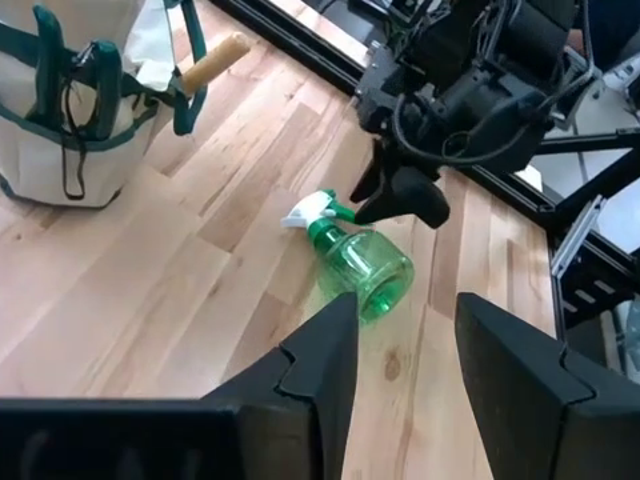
Operator: Where's the bag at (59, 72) relative to the claw, left or right?
Robot: left
Operator: In gripper coordinates, how is the wooden handle at (234, 47) offset from the fingertips (centimetres)?
Robot: left 11.3, up 8.4, forward 25.8
Operator: What is the forward (approach-axis) distance from the jaw tips to the bag (centimetres)? Leave out the unit.
Robot: 18.9
